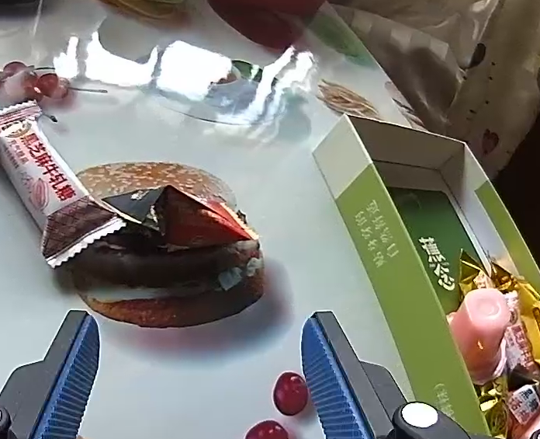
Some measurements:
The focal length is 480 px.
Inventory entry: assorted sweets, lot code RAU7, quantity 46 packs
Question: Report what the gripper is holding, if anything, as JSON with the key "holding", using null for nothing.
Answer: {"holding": null}

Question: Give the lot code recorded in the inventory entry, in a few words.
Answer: Lot code RAU7

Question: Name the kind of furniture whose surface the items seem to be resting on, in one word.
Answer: Table

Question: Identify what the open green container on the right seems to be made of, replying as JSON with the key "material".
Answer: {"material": "cardboard"}

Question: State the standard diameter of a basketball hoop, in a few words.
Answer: 18 inches (about 46 cm)

Question: What's the as-the-crow-flies distance from the dark triangular packet at pixel (181, 217) to the green box at pixel (386, 256)? I need it in centimetres.
Answer: 11.8 centimetres.

Question: distance from camera to the green box at pixel (386, 256)? I need it in centimetres.
Answer: 25.2 centimetres.

